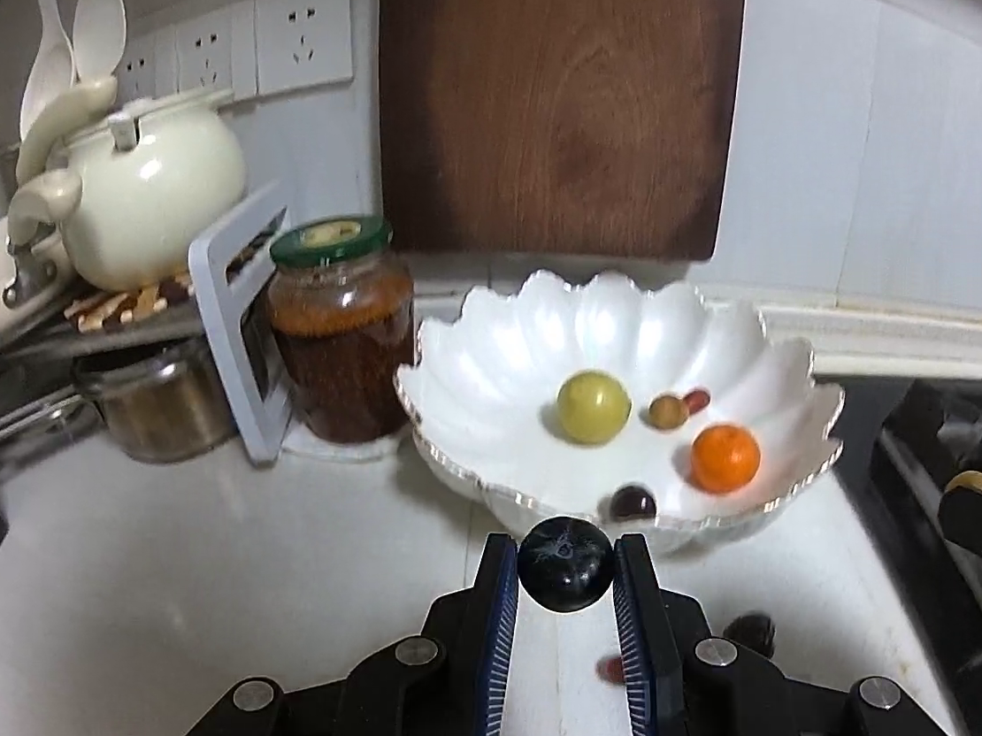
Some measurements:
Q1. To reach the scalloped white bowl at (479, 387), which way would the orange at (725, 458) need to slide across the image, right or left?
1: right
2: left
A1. 2

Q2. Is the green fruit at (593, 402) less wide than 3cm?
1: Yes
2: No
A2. 2

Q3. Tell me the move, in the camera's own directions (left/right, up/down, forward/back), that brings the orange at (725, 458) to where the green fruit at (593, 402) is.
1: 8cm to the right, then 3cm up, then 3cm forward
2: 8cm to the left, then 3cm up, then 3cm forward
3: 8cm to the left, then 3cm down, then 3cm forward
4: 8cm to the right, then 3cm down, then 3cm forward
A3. 2

